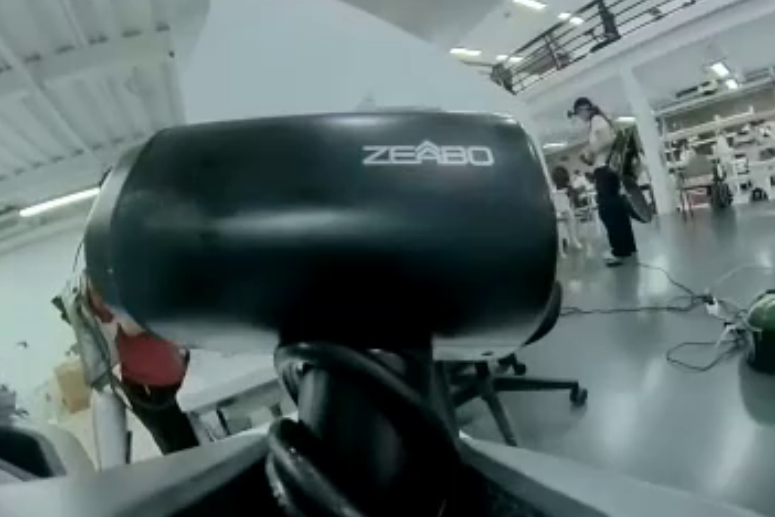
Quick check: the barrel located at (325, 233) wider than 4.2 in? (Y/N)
N
